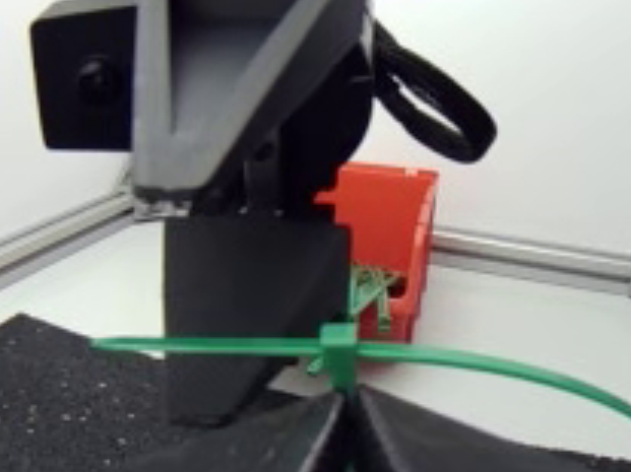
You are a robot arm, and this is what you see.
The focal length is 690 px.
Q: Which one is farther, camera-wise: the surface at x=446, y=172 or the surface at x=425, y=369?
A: The surface at x=446, y=172.
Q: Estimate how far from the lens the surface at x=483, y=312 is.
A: 697 millimeters.
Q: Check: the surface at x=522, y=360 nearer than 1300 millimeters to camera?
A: Yes.
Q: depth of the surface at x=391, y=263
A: 745 millimeters.
